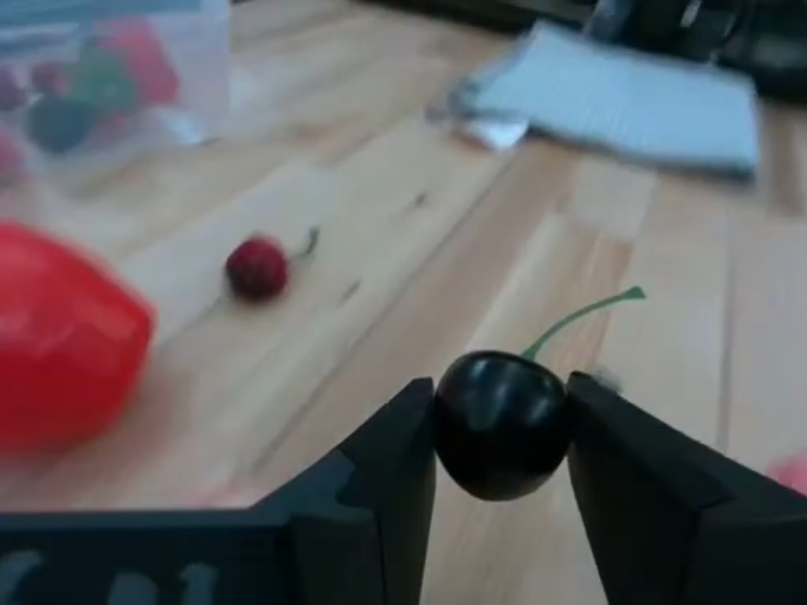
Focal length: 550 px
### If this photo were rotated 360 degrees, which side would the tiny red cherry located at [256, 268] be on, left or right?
left

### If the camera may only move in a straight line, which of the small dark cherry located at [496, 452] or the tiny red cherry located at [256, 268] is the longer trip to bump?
the tiny red cherry

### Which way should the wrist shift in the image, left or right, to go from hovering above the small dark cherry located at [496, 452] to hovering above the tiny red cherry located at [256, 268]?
left

